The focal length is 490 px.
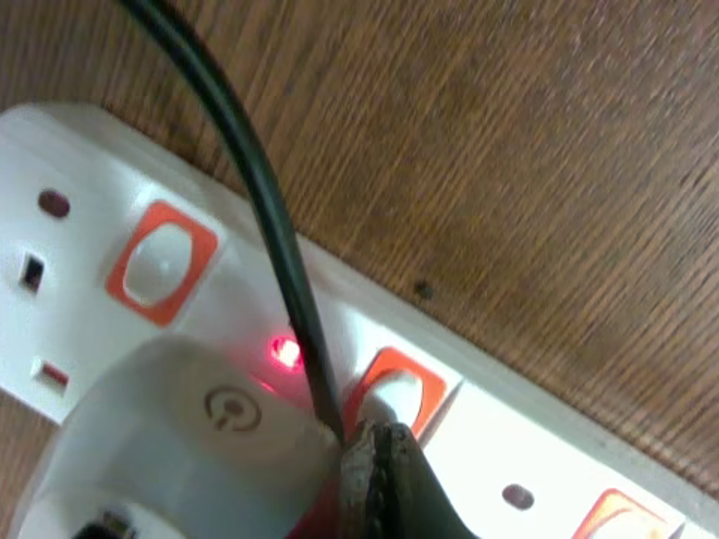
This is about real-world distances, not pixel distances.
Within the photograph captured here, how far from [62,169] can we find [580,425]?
11.9 cm

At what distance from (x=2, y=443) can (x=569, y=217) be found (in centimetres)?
18.9

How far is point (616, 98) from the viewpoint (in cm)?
9.1

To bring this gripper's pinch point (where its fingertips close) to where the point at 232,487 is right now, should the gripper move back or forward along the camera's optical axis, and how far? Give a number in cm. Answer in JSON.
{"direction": "back", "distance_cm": 2.5}

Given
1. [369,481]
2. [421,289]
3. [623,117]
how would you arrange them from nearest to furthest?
[369,481], [623,117], [421,289]

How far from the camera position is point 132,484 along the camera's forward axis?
0.069 meters

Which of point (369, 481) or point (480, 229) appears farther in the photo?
point (480, 229)

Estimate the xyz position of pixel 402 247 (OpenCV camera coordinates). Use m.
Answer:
(0.010, -0.005, 0.111)

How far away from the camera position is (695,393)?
4.14 inches

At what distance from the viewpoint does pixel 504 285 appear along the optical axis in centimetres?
10.8

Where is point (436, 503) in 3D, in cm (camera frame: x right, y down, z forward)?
(1.0, 3.0, 6.2)

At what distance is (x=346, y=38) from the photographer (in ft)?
0.329

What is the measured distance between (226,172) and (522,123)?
6.6cm

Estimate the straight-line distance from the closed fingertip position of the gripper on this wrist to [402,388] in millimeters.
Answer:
12

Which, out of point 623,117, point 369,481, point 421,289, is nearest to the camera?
point 369,481

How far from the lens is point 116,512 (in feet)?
0.228

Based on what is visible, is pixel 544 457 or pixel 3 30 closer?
pixel 544 457

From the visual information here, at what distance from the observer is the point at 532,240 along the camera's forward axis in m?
0.104

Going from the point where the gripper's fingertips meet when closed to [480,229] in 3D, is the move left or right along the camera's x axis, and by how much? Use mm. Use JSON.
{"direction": "right", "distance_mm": 21}

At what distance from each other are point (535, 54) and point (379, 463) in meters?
0.080

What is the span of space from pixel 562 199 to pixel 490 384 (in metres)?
0.041

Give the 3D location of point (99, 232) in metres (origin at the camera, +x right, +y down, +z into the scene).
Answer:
(-0.051, -0.007, 0.098)

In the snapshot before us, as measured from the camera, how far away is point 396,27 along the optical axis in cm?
9.7

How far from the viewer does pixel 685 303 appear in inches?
3.92

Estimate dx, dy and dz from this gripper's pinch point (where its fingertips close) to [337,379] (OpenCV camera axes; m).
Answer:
(-0.009, -0.013, 0.002)

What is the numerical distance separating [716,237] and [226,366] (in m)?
0.099
